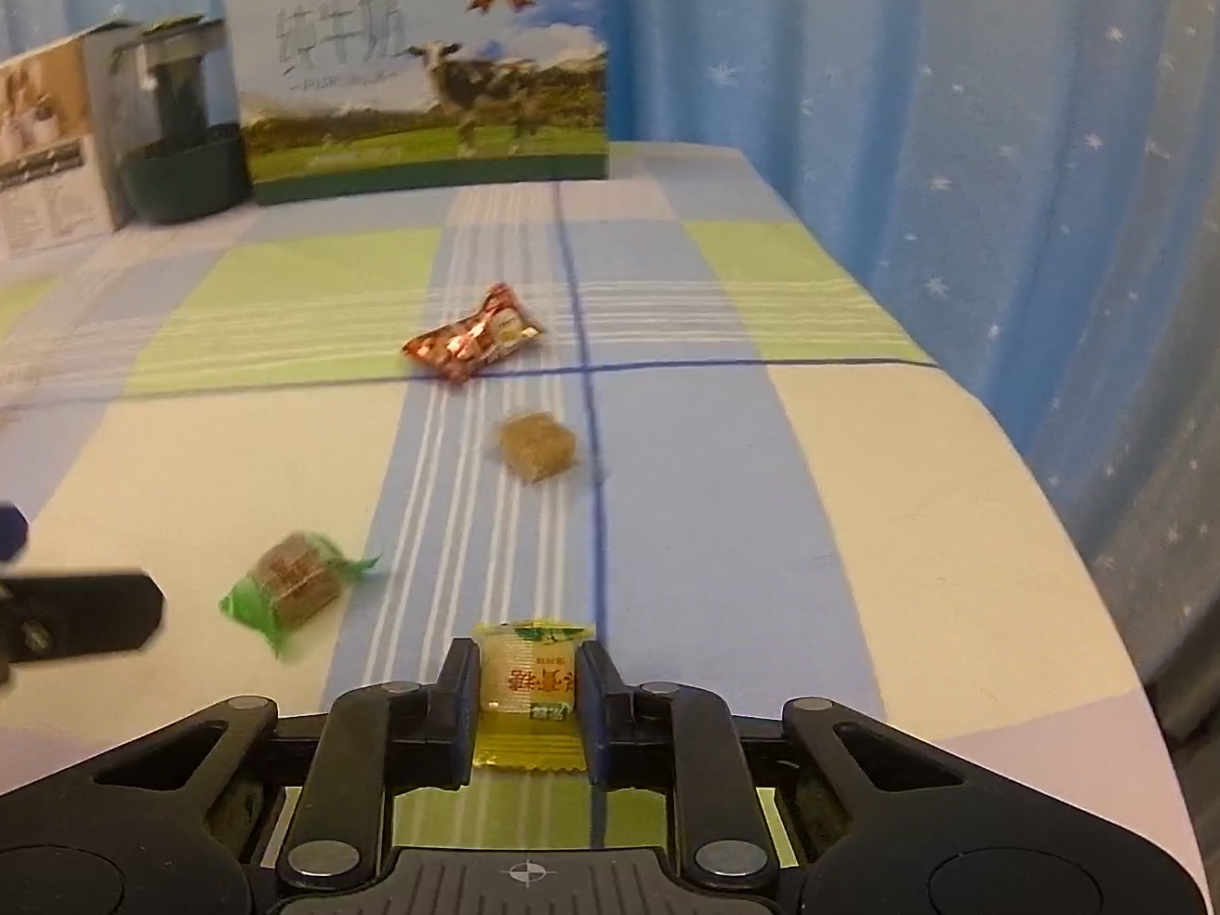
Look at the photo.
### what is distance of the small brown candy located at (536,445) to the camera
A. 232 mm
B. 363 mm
A

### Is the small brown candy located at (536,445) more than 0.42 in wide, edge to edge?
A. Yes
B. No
A

